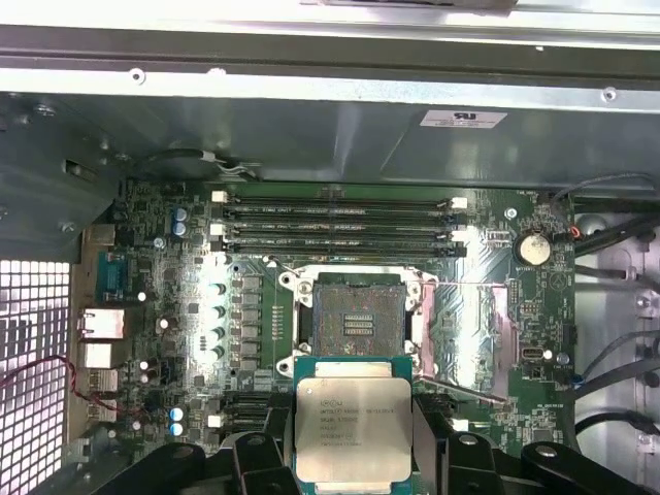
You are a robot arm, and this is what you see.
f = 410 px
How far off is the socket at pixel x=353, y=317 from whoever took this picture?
0.261m
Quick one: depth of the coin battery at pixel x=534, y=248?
0.263m
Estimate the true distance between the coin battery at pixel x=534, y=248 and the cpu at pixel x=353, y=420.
0.183m
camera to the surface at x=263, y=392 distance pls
0.259m
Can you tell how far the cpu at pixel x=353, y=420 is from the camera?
0.145m
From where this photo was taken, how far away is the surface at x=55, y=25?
0.114m
